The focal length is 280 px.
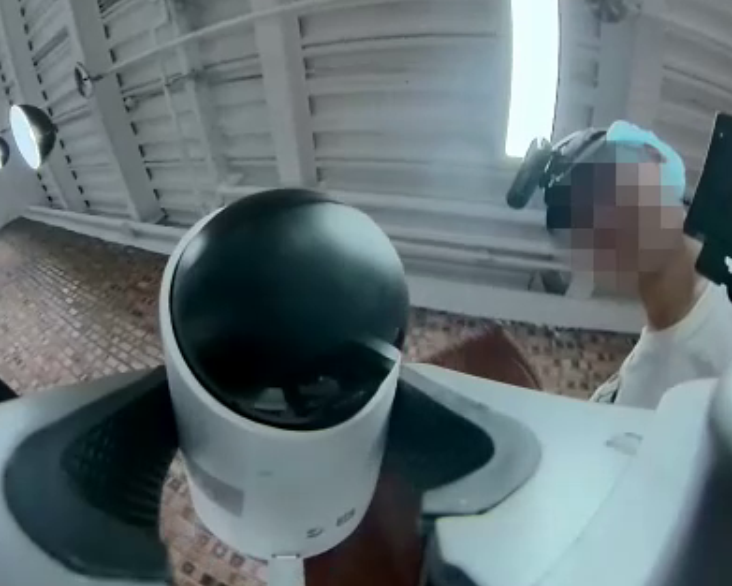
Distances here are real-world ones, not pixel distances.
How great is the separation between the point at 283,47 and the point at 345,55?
40.4 centimetres

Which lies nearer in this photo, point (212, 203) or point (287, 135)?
point (287, 135)

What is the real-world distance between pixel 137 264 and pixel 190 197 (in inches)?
33.79

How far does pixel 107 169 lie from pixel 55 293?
5.695ft

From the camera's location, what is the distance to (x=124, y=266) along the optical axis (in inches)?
71.09

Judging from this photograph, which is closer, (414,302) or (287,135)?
(287,135)

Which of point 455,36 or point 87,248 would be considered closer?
point 455,36

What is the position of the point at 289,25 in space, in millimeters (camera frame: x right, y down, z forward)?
(-325, -1436, 1065)

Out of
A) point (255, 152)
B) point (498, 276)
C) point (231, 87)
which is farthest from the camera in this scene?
point (498, 276)

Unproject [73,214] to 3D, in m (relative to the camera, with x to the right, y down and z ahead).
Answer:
(-3.566, -0.819, 2.206)

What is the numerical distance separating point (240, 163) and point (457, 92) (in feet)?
5.296

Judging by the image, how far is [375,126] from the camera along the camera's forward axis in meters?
1.591

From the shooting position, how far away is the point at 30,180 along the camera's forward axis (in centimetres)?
243.2

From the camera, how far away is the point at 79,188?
2.518 meters

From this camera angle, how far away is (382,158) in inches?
68.27

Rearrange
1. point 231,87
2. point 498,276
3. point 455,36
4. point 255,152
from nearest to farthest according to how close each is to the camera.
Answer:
point 455,36 < point 231,87 < point 255,152 < point 498,276

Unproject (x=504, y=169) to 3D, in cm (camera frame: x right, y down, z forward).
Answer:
(89.1, -71.3, 164.7)

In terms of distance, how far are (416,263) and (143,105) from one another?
274.6 centimetres

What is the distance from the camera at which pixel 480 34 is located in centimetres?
113.7

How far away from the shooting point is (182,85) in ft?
4.761

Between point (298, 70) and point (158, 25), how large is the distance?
0.986 meters

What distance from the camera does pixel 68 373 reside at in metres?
1.077

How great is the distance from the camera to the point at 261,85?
1.450 m
